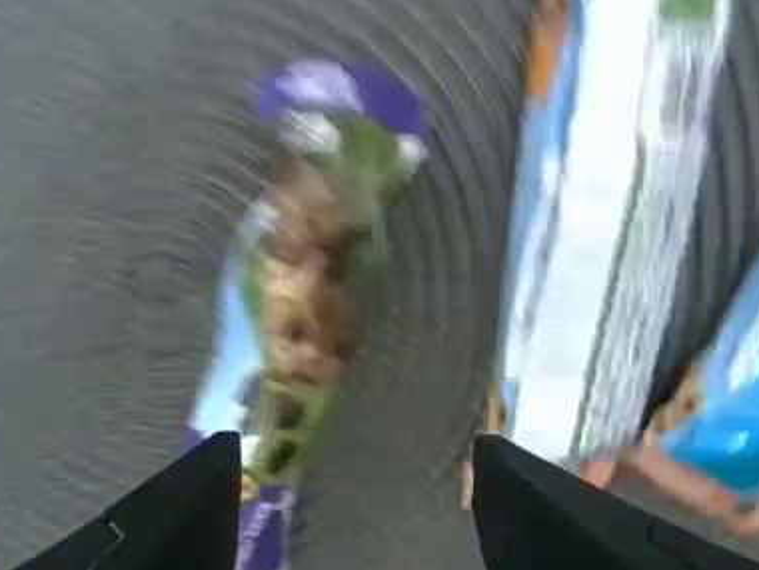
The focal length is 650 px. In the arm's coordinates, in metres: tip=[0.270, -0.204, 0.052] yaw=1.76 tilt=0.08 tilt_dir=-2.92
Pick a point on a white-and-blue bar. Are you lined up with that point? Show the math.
White-and-blue bar: pixel (612, 221)
Going straight down, the gripper lands at: (344, 390)
Gap right in the picture ≈ 0.049 m
Gap up in the picture ≈ 0.038 m
Picture right, in the arm's axes = (cos(yaw), sin(yaw)) = (cos(1.76), sin(1.76)) = (-0.188, 0.982)
Picture up, in the arm's axes = (-sin(yaw), cos(yaw)) = (-0.982, -0.188)
Move = gap right × picture right + gap up × picture up = 0.049 × (-0.188, 0.982) + 0.038 × (-0.982, -0.188) = (-0.047, 0.041) m
Goal = tip + move = (0.270, -0.204) + (-0.047, 0.041) = (0.223, -0.163) m
Length of the move = √((-0.047)² + 0.041²) = 0.062 m
Lined up (within 0.02 m)? 0.062 ≥ 0.02, so no
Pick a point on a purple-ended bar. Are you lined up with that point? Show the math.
Purple-ended bar: pixel (296, 325)
Going straight down, the gripper lands at: (344, 390)
Gap right in the picture ≈ -0.010 m
Gap up in the picture ≈ 0.016 m
Picture right, in the arm's axes = (cos(yaw), sin(yaw)) = (cos(1.76), sin(1.76)) = (-0.188, 0.982)
Picture up, in the arm's axes = (-sin(yaw), cos(yaw)) = (-0.982, -0.188)
Move = gap right × picture right + gap up × picture up = -0.010 × (-0.188, 0.982) + 0.016 × (-0.982, -0.188) = (-0.014, -0.013) m
Goal = tip + move = (0.270, -0.204) + (-0.014, -0.013) = (0.256, -0.217) m
Length of the move = √((-0.014)² + (-0.013)²) = 0.019 m
Lined up (within 0.02 m)? 0.019 < 0.02, so yes
